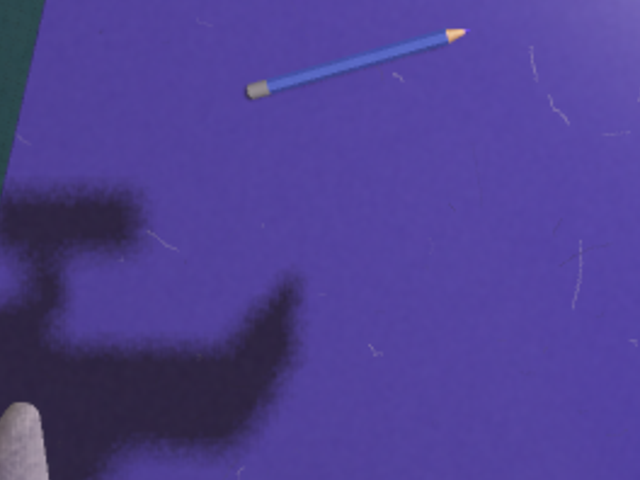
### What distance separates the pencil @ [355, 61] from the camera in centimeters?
Around 34.3 cm.

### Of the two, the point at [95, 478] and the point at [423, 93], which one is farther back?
The point at [95, 478].

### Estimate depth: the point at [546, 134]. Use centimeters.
Around 34.2 cm.

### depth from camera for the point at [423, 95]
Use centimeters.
Around 34.8 cm.

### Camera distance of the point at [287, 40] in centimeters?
Around 35.3 cm.

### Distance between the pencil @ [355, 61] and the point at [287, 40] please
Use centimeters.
Around 3.4 cm.

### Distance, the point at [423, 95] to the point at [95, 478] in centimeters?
Around 27.9 cm.

